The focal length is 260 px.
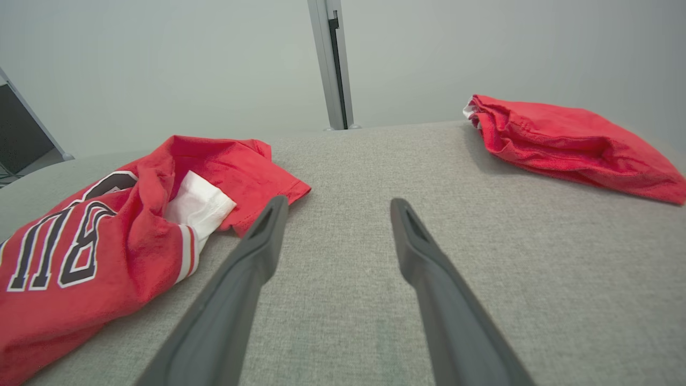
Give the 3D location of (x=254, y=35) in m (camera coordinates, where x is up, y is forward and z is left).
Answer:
(0.340, 0.573, 0.189)

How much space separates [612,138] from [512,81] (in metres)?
0.45

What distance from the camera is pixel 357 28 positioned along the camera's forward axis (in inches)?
21.42

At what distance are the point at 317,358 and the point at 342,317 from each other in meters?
0.03

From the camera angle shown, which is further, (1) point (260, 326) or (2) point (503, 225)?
(2) point (503, 225)

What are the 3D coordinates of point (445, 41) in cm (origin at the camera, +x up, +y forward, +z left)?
(30.9, 53.6, -21.9)

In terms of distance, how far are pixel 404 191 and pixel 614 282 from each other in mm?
151

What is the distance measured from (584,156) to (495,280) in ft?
0.48

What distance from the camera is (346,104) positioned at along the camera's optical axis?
2.123 ft

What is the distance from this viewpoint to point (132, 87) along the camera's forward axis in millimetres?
687

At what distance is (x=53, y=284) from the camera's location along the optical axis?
0.16m

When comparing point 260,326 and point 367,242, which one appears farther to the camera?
point 367,242

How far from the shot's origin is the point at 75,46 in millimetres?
638

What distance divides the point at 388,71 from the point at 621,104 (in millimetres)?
531

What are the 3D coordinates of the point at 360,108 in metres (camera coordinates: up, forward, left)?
(0.202, 0.648, -0.051)

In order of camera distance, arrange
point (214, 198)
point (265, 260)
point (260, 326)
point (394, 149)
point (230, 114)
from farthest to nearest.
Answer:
point (230, 114)
point (394, 149)
point (214, 198)
point (260, 326)
point (265, 260)

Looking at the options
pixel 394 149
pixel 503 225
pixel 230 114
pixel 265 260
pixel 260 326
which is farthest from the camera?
pixel 230 114

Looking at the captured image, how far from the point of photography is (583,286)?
15.1cm

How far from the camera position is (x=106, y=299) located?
0.15 metres

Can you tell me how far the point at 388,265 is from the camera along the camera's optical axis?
0.589 ft

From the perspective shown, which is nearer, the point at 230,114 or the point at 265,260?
the point at 265,260

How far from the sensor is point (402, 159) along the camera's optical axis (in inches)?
11.24

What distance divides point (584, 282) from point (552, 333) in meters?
0.04
